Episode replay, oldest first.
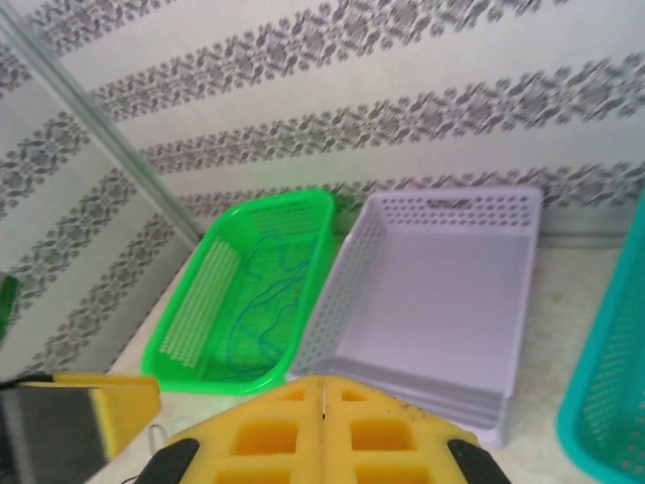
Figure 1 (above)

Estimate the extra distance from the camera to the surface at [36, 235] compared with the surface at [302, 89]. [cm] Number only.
15
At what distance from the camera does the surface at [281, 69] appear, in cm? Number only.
55
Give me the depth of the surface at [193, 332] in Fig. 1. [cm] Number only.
66
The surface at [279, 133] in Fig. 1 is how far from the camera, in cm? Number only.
64
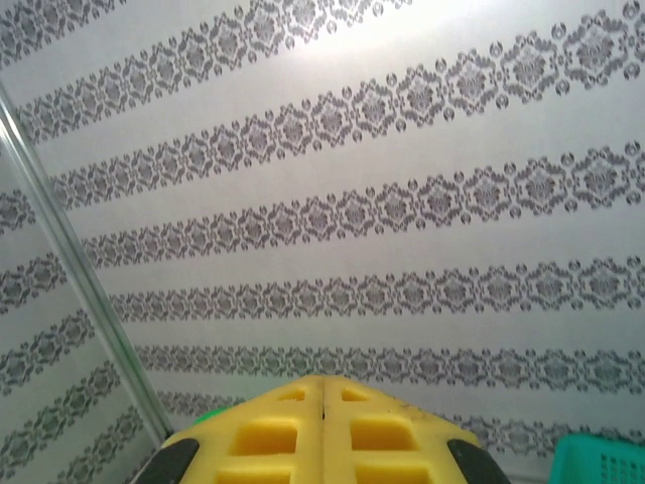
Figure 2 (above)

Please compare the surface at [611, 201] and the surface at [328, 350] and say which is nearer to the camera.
surface at [611, 201]
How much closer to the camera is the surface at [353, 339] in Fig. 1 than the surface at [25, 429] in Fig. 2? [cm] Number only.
16
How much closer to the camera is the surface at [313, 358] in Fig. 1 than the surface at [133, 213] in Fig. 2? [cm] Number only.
21
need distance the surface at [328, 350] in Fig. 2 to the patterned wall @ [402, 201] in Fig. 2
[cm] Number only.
30
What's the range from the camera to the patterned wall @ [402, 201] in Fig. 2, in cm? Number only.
54
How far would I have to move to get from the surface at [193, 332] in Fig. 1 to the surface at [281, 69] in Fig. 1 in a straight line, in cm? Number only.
44
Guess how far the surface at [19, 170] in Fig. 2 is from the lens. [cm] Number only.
75
